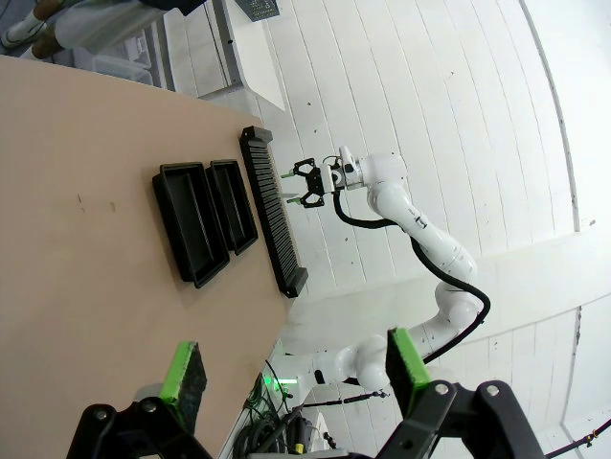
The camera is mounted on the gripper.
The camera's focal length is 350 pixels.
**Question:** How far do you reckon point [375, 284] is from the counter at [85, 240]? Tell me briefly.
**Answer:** Somewhere around 193 centimetres.

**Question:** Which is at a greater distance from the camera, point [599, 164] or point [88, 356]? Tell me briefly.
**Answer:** I think point [599, 164].

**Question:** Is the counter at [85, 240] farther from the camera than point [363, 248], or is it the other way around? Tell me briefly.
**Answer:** That's point [363, 248].

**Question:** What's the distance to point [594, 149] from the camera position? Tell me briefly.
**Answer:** Depth: 172 centimetres.

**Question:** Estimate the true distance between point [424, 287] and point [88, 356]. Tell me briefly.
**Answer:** It comes to 197 centimetres.

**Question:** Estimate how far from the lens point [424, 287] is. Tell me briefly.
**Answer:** Roughly 200 centimetres from the viewpoint.

